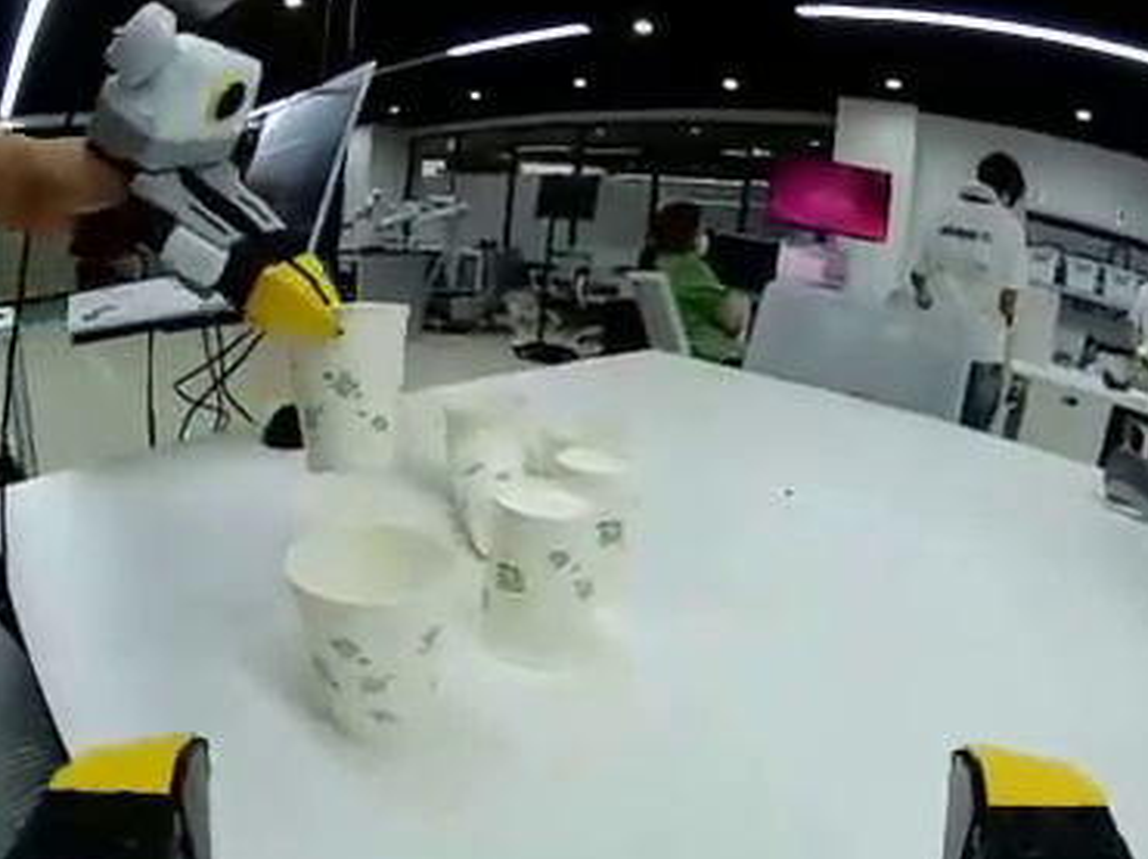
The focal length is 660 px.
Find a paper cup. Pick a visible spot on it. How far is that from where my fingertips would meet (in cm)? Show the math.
Where the fingertips would meet: pixel (625, 706), depth ≈ 12.8 cm
Paper cup: pixel (541, 603), depth ≈ 33.7 cm
Forward = object depth - fingertip depth = 33.7 - 12.8 = 20.9 cm
Right of the fingertips ≈ -2.7 cm
Down from the fingertips ≈ 3.0 cm
Distance = √(forward² + right² + down²) = √(20.9² + (-2.7)² + 3.0²) = 21.3 cm
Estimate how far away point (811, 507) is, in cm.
60.3
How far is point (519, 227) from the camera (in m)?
5.00
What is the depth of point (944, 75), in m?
3.86
